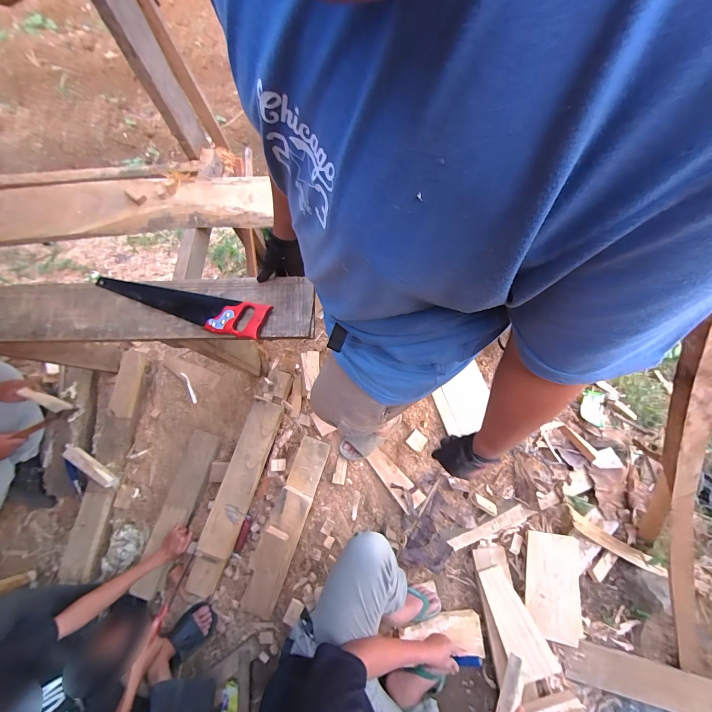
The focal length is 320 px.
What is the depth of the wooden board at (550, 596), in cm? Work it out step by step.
Opposite edges: (551, 533), (555, 642)
Physical size ≈ 40.0 cm
Size in pixels = √((555 − 551)² + (642 − 533)²) = 109 px
Distance from the camera = focal length × physical size ÷ size in pixels = 320 × 40.0 ÷ 109 = 117.4 cm
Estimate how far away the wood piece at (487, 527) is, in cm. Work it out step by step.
Opposite edges: (453, 551), (534, 510)
Physical size ≈ 35.3 cm
Size in pixels = √((534 − 453)² + (551 − 510)²) = 91 px
Distance from the camera = focal length × physical size ÷ size in pixels = 320 × 35.3 ÷ 91 = 124.1 cm
